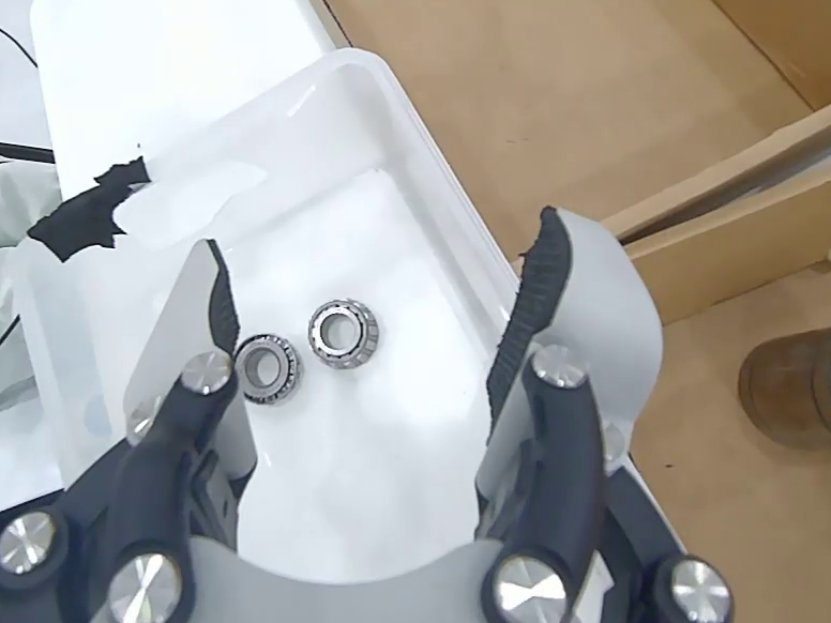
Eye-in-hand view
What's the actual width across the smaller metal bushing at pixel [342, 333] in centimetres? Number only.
3.7
